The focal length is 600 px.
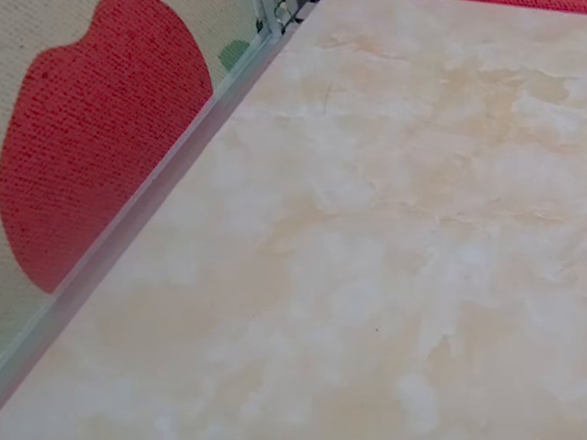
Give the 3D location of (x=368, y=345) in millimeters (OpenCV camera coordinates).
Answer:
(31, 48, 244)

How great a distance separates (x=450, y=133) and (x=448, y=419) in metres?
0.17

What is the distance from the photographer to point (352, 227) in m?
0.29

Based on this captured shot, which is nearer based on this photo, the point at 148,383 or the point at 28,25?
the point at 148,383

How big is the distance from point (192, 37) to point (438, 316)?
285 mm

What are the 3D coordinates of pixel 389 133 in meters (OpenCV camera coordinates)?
(0.055, -0.044, 0.339)

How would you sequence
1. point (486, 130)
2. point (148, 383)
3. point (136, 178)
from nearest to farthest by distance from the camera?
point (148, 383), point (486, 130), point (136, 178)

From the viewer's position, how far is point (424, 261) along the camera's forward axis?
10.58 inches

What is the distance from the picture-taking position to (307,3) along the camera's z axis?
1.598ft

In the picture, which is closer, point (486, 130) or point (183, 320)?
point (183, 320)

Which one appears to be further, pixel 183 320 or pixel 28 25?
pixel 28 25

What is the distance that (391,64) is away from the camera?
385 mm

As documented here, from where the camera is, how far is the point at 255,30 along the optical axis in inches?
20.79

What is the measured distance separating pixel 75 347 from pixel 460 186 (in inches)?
7.27

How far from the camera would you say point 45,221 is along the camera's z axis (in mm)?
363

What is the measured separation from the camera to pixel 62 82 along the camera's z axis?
1.194ft

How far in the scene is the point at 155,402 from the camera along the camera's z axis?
250mm

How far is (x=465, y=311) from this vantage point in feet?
0.80

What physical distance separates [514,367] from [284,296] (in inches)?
4.13

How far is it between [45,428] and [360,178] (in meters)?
0.17

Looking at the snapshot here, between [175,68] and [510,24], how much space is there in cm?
22.2

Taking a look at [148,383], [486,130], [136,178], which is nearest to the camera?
[148,383]

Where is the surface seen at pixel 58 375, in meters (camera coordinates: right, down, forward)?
(-0.090, 0.060, 0.270)
